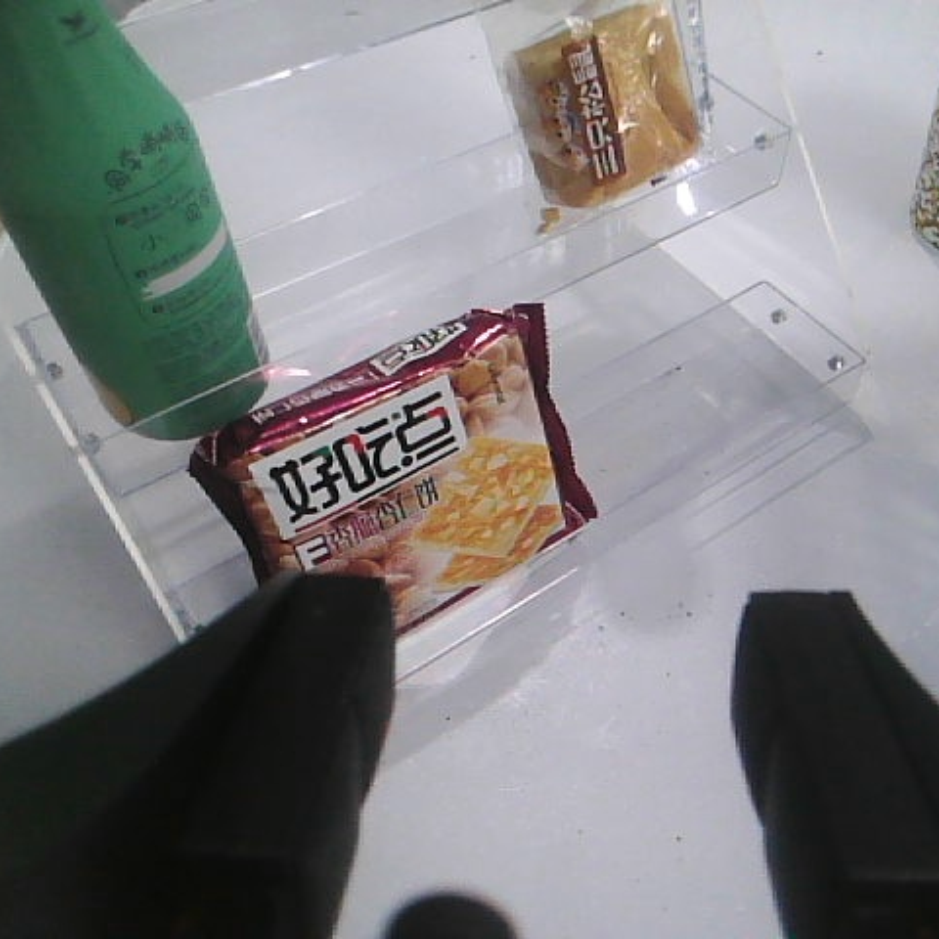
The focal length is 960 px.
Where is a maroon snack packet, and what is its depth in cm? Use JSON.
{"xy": [417, 470], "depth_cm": 37.5}
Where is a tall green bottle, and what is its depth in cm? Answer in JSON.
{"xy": [92, 171], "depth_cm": 28.6}
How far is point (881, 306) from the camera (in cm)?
57.1
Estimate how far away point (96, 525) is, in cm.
47.0
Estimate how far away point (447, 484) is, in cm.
38.7
